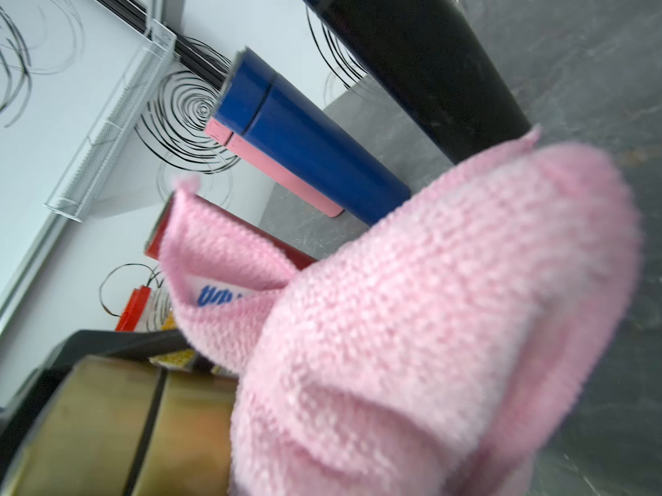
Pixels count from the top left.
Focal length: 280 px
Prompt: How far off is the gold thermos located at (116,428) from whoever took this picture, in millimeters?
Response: 85 millimeters.

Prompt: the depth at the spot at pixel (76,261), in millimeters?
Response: 588 millimeters.

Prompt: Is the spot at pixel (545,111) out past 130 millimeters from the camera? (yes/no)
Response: Yes.

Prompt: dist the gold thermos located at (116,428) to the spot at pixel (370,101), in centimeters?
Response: 54.1 centimeters.

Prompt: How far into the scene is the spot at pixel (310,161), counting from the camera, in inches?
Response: 10.5 inches.

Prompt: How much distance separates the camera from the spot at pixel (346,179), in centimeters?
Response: 28.4 centimeters.

